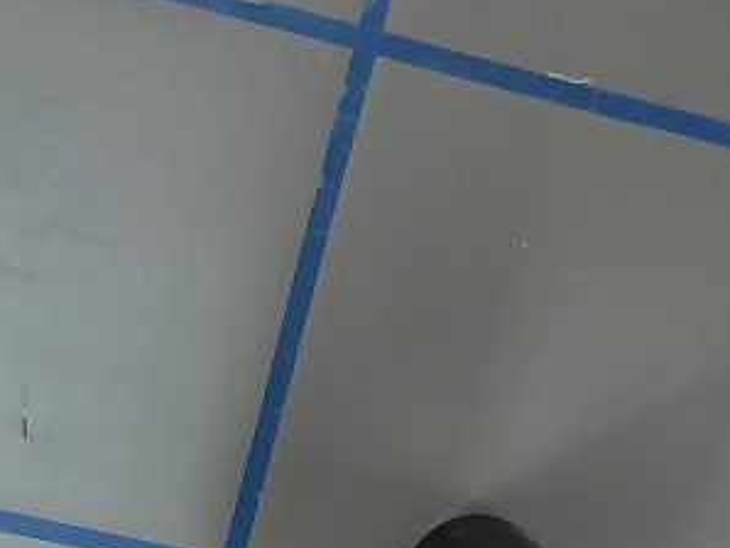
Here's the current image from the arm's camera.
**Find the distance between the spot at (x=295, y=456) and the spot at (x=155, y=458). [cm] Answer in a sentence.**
I'd say 6.2 cm.

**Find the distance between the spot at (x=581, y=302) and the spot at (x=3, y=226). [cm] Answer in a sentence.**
I'd say 24.9 cm.

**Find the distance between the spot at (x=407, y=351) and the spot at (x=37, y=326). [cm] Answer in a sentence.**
I'd say 16.0 cm.

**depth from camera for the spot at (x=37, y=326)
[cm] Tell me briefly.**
Estimated at 47.6 cm.

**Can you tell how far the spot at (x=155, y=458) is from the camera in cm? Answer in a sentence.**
It's 49.0 cm away.

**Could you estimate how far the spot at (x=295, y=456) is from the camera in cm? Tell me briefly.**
49.7 cm or so.

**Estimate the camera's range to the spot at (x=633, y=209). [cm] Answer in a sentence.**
It's about 49.9 cm away.

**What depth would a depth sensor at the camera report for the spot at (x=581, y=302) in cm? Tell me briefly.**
About 50.2 cm from the camera.

